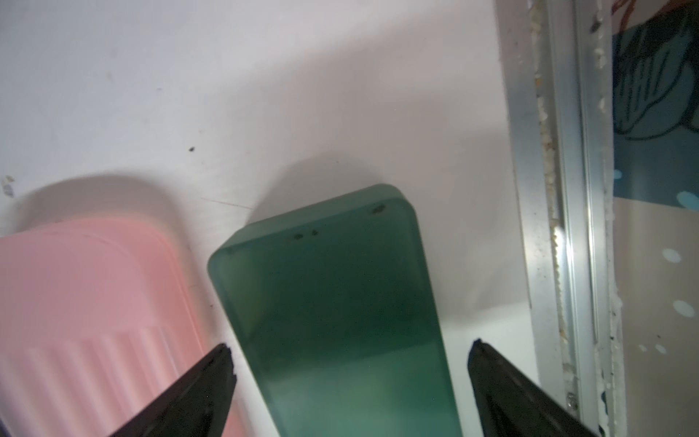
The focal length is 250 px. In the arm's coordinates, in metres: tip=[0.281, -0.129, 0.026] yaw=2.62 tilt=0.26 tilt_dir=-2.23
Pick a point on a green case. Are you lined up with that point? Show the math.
Green case: pixel (332, 302)
Going straight down, the gripper lands at: (350, 328)
Offset right in the image ≈ -0.007 m
Offset up in the image ≈ 0.027 m
Image right, in the arm's axes = (cos(yaw), sin(yaw)) = (cos(2.62), sin(2.62)) = (-0.867, 0.498)
Image up, in the arm's axes = (-sin(yaw), cos(yaw)) = (-0.498, -0.867)
Move = offset right × image right + offset up × image up = -0.007 × (-0.867, 0.498) + 0.027 × (-0.498, -0.867) = (-0.007, -0.027) m
Target = tip + move = (0.281, -0.129) + (-0.007, -0.027) = (0.274, -0.156) m
Distance to move = √((-0.007)² + (-0.027)²) = 0.028 m
Lined up (within 0.02 m)? 0.028 ≥ 0.02, so no
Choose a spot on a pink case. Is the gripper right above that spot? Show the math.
Pink case: pixel (87, 287)
Going straight down, the gripper lands at: (350, 328)
Offset right in the image ≈ -0.102 m
Offset up in the image ≈ 0.025 m
Image right, in the arm's axes = (cos(yaw), sin(yaw)) = (cos(2.62), sin(2.62)) = (-0.867, 0.498)
Image up, in the arm's axes = (-sin(yaw), cos(yaw)) = (-0.498, -0.867)
Move = offset right × image right + offset up × image up = -0.102 × (-0.867, 0.498) + 0.025 × (-0.498, -0.867) = (0.076, -0.072) m
Target = tip + move = (0.281, -0.129) + (0.076, -0.072) = (0.357, -0.201) m
Distance to move = √(0.076² + (-0.072)²) = 0.105 m
Lined up (within 0.02 m)? 0.105 ≥ 0.02, so no
